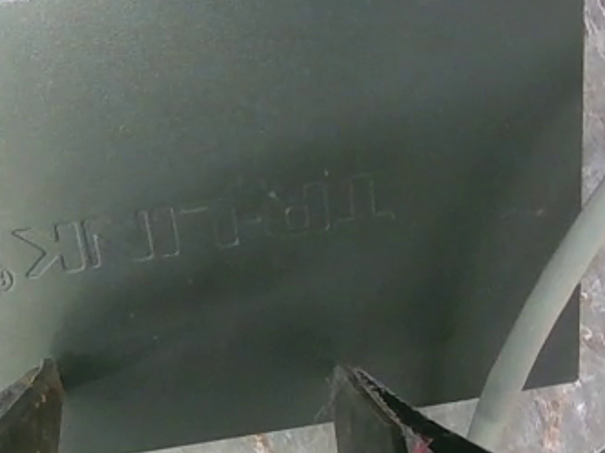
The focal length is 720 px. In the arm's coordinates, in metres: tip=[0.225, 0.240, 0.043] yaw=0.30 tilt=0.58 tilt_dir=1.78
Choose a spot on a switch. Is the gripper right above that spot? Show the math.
Switch: at (174, 177)
Where the gripper would land: (195, 371)
Error right in the picture ≈ -0.003 m
Error up in the picture ≈ 0.043 m
Picture right, in the arm's axes = (cos(yaw), sin(yaw)) = (cos(0.30), sin(0.30)) = (0.955, 0.296)
Picture up, in the arm's axes = (-sin(yaw), cos(yaw)) = (-0.296, 0.955)
Move = error right × picture right + error up × picture up = -0.003 × (0.955, 0.296) + 0.043 × (-0.296, 0.955) = (-0.016, 0.040) m
New position = tip + move = (0.225, 0.240) + (-0.016, 0.040) = (0.209, 0.280) m
Distance to move = √((-0.016)² + 0.040²) = 0.043 m
Lined up (within 0.02 m)? 0.043 ≥ 0.02, so no
